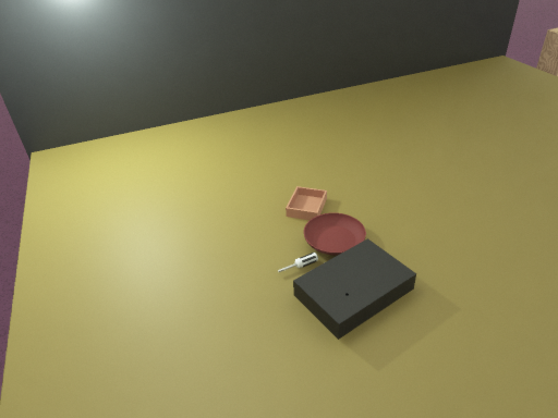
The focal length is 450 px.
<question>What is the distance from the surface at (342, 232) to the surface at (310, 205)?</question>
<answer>About 11.6 centimeters.</answer>
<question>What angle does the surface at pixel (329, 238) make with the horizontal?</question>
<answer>About 0 deg.</answer>
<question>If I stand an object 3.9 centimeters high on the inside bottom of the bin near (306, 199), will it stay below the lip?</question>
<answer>No.</answer>
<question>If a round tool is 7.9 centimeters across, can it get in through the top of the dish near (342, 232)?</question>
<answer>Yes.</answer>
